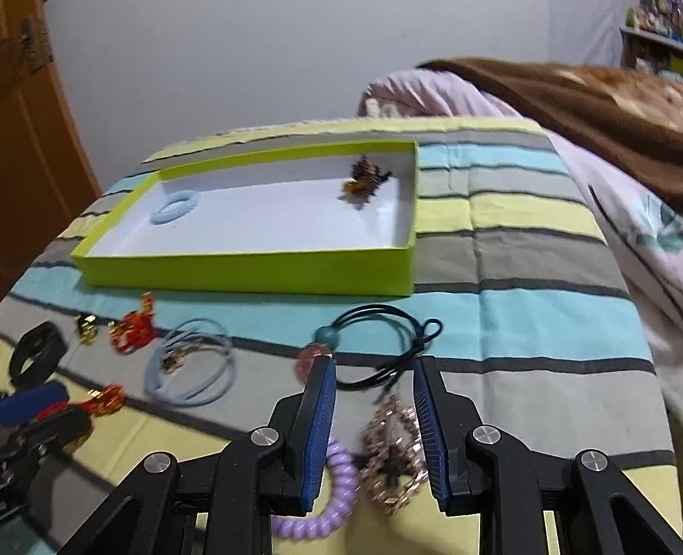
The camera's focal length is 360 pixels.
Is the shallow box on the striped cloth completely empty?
No, it isn't.

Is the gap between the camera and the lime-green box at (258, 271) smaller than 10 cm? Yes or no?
no

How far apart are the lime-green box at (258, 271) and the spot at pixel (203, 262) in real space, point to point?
~3.7 cm

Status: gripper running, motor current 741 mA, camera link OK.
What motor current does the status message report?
The status message reports a motor current of 741 mA.

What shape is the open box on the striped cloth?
Rectangular

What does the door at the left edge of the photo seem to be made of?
The door seems to be made of wood.

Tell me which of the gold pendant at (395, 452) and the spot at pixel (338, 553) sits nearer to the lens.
the spot at pixel (338, 553)

